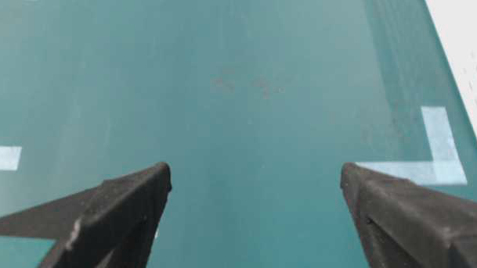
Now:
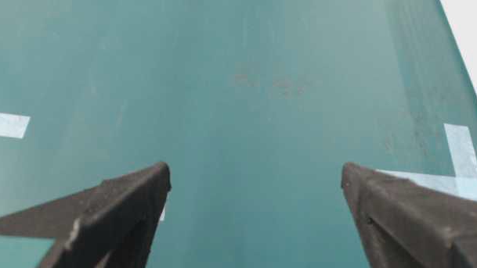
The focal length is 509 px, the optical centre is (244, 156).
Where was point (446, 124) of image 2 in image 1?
[423, 108]
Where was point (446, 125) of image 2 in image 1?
[423, 108]
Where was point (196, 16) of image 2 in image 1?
[171, 20]
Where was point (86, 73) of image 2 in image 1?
[70, 94]
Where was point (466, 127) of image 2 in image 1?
[443, 108]
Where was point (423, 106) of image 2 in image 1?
[400, 91]
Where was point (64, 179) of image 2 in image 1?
hidden
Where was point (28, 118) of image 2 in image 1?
[19, 148]
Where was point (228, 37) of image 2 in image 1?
[204, 40]
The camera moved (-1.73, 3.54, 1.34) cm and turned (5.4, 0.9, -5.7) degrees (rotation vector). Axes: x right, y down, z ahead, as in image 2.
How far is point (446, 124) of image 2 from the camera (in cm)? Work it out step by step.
Same point in image 1: (423, 108)
Lens distortion: small
Corrected for the turn = (423, 108) rotated by (-5.4, -0.9, 5.7) degrees = (415, 174)
Parallax in y = 174 - 124 = 50 px
Pixels from centre = 174 - 156 = 18 px
Depth = (focal length · move down - pixels from centre · move ahead) / parallax = (509 · 3.54 - 18 · 1.34) / 50 = (1801.86 - 24.12) / 50 = 1777.74 / 50 = 35.6 cm
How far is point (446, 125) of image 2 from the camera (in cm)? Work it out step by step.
Same point in image 1: (423, 108)
Lens distortion: small
Corrected for the turn = (423, 108) rotated by (-5.4, -0.9, 5.7) degrees = (415, 174)
Parallax in y = 174 - 125 = 49 px
Pixels from centre = 174 - 156 = 18 px
Depth = (focal length · move down - pixels from centre · move ahead) / parallax = (509 · 3.54 - 18 · 1.34) / 49 = (1801.86 - 24.12) / 49 = 1777.74 / 49 = 36.3 cm
